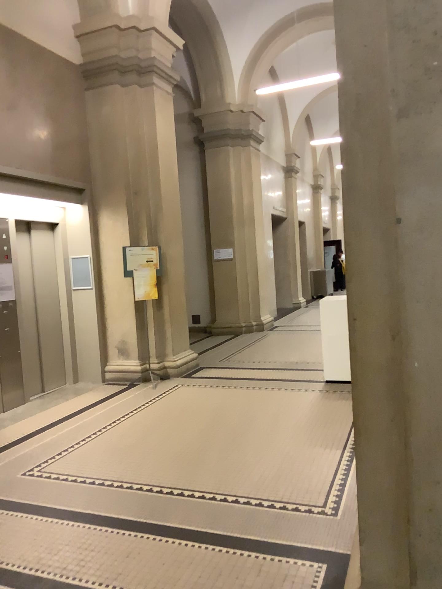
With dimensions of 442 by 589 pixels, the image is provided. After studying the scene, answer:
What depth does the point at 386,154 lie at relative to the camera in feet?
5.31

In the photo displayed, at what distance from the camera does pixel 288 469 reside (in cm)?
351

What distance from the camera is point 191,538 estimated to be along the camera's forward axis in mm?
2715

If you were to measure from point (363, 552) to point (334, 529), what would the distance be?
0.93 m

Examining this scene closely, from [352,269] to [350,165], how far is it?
376 millimetres

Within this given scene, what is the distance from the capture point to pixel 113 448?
4113 millimetres

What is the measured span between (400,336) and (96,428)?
3751mm

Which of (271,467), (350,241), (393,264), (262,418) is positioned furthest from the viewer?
(262,418)

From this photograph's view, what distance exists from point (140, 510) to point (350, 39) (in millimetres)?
2809

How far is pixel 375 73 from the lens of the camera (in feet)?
5.47

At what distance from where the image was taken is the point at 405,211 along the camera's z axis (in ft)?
4.92

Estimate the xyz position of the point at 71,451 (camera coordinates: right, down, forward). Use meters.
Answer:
(-1.25, 1.37, 4.11)

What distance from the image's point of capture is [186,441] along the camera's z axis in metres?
4.18

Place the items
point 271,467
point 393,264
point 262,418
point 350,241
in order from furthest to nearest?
point 262,418, point 271,467, point 350,241, point 393,264

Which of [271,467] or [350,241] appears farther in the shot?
[271,467]

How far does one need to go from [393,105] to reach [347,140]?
0.23 m

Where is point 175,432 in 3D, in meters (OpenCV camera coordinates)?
(-0.41, 1.31, 4.43)

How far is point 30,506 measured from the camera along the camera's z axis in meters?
3.21

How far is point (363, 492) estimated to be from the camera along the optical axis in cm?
183

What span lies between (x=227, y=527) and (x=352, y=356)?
1530 millimetres

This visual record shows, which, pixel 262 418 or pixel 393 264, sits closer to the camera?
pixel 393 264

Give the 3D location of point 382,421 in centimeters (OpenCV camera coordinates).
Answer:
(56, 46, 169)
